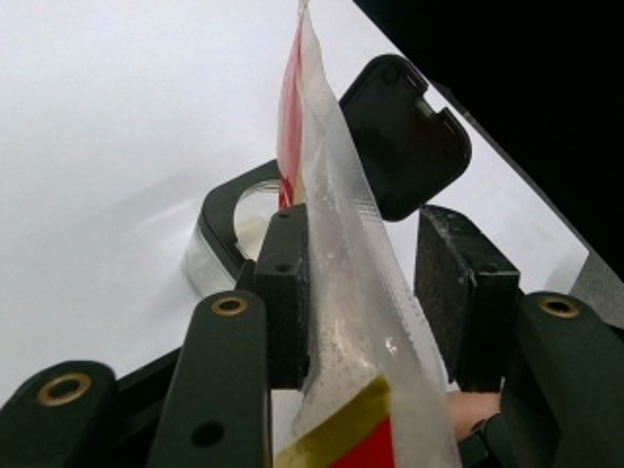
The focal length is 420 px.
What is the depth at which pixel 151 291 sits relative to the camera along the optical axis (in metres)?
0.268

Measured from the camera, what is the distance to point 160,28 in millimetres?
354

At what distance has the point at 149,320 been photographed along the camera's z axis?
261 mm

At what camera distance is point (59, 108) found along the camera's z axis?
293 millimetres

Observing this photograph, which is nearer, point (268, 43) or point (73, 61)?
point (73, 61)

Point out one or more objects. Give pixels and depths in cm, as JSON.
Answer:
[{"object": "jar", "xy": [233, 221], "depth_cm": 21.9}]

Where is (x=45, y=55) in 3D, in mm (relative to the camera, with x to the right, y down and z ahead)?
(-191, -128, 305)

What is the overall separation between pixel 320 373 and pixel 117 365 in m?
0.204

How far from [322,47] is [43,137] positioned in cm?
26.3

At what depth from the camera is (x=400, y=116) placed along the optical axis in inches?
8.26

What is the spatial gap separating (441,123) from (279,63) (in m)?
0.235

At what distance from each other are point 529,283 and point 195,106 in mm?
340

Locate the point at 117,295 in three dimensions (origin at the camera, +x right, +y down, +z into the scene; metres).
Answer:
(-0.118, 0.038, 0.260)

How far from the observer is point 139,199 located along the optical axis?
28.9 centimetres

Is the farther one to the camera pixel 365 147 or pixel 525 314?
pixel 365 147

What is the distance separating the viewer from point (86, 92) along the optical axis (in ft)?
1.004

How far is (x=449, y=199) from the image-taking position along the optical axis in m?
0.402

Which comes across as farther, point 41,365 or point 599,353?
point 41,365
